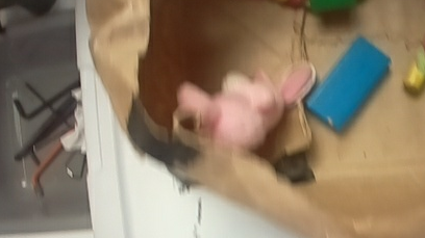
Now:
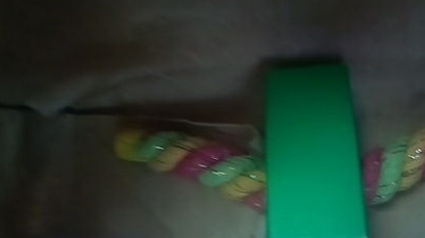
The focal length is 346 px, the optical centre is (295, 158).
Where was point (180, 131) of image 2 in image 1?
out of view
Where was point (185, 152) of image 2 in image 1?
out of view
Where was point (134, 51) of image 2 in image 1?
out of view
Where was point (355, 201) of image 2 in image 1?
out of view
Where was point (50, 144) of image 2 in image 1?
out of view
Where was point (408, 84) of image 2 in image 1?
out of view
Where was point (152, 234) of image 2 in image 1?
[236, 31]
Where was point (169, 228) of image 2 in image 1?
[245, 26]
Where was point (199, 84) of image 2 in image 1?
out of view
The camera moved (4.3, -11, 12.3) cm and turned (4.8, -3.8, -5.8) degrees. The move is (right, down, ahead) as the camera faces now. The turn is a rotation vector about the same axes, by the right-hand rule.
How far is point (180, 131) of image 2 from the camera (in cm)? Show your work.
In image 1: out of view, so can't triangulate
Depth by eye: about 13.4 cm
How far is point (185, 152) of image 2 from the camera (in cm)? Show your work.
In image 1: out of view, so can't triangulate
Depth by eye: about 12.9 cm
